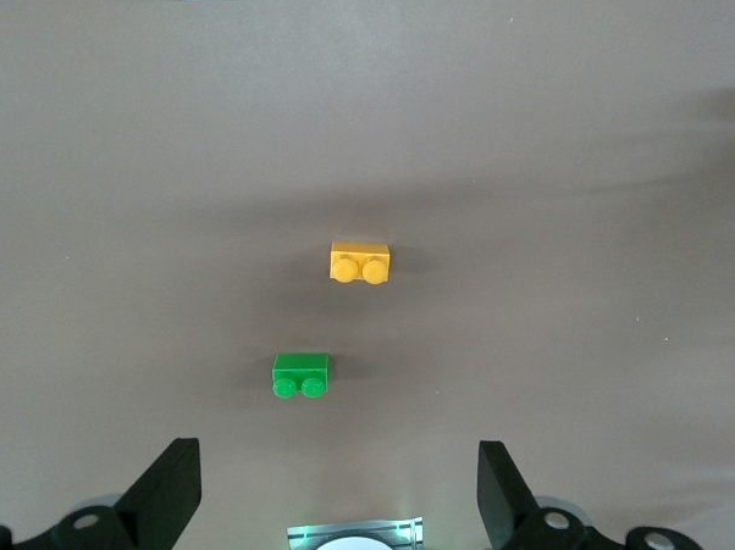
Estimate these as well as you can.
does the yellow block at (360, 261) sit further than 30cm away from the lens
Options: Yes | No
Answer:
Yes
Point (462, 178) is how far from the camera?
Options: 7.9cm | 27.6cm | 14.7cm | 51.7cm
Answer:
51.7cm
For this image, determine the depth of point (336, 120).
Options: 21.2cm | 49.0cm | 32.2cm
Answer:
49.0cm
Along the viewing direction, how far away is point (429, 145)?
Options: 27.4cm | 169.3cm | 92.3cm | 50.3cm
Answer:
50.3cm
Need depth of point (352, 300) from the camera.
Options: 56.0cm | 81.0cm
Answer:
56.0cm
